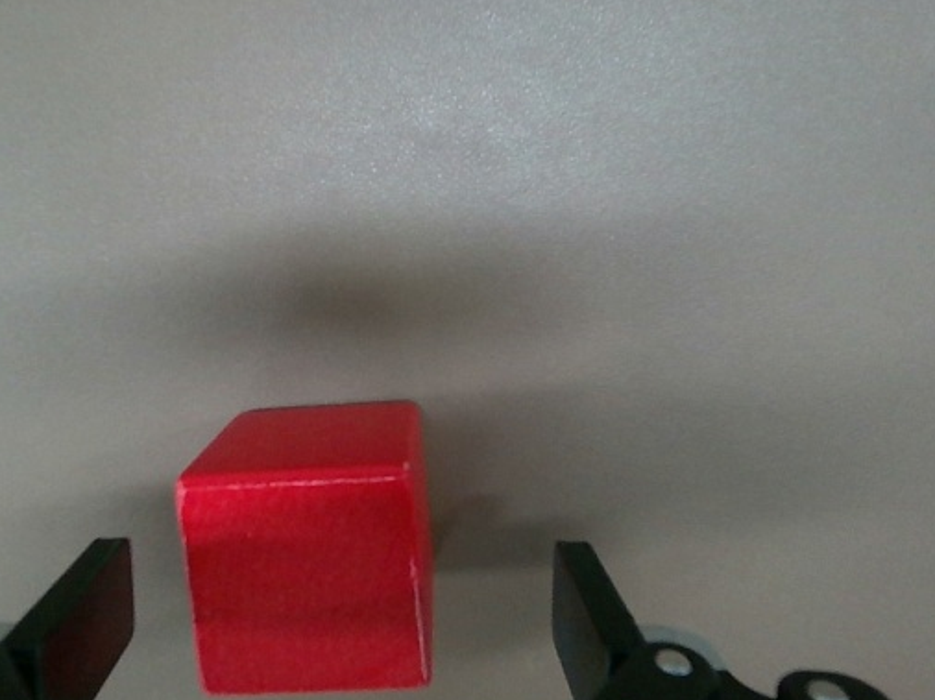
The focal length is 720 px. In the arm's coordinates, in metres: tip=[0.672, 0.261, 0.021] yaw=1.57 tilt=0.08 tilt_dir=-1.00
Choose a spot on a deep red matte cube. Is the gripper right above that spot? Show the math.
Deep red matte cube: at (305, 545)
Spot straight below the gripper: (345, 557)
Offset right in the picture ≈ -0.006 m
Offset up in the picture ≈ 0.011 m
Picture right, in the arm's axes = (cos(yaw), sin(yaw)) = (cos(1.57), sin(1.57)) = (0.001, 1.000)
Picture up, in the arm's axes = (-sin(yaw), cos(yaw)) = (-1.000, 0.001)
Move = offset right · picture right + offset up · picture up = -0.006 · (0.001, 1.000) + 0.011 · (-1.000, 0.001) = (-0.011, -0.006) m
Goal = tip + move = (0.672, 0.261) + (-0.011, -0.006) = (0.661, 0.255) m
Distance to move = √((-0.011)² + (-0.006)²) = 0.013 m
Lined up (within 0.02 m)? 0.013 < 0.02, so yes
